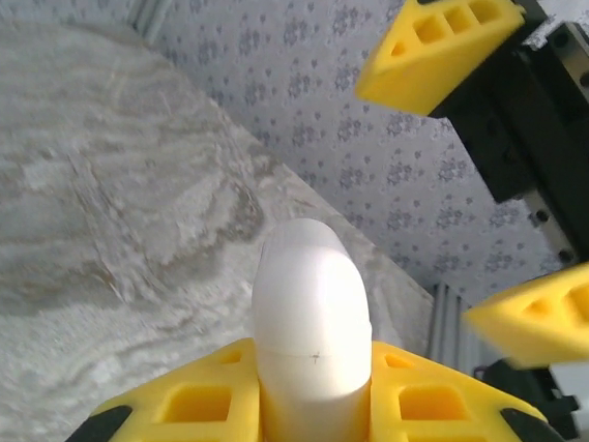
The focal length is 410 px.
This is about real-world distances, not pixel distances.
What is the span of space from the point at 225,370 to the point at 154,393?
0.046 ft

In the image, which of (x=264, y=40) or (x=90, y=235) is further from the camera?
(x=264, y=40)

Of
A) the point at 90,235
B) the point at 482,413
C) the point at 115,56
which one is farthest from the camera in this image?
the point at 115,56

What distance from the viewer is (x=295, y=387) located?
0.210ft

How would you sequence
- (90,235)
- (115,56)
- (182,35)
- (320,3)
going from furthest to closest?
(182,35) → (320,3) → (115,56) → (90,235)

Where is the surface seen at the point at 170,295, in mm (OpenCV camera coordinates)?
(-119, 71, 390)

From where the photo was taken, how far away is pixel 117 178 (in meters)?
0.450

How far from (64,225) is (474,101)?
35.9 cm

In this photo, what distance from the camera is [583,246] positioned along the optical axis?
129mm

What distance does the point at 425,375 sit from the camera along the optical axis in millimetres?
74

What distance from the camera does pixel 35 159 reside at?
15.78 inches

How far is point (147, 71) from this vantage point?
635 millimetres

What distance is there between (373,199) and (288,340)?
70.6 cm

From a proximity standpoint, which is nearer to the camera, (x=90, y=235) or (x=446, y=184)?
(x=90, y=235)

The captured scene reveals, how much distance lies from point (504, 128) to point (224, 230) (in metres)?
0.392

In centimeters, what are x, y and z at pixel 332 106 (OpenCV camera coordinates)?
(6.8, -20.3, 71.2)

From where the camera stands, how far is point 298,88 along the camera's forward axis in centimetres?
72.1

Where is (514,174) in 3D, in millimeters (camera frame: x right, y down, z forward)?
(82, -17, 148)

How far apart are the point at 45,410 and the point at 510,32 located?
0.337 m

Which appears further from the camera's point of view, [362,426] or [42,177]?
[42,177]

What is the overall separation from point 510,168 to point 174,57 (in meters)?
0.766

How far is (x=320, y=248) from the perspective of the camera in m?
0.070

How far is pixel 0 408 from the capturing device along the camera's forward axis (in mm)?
261
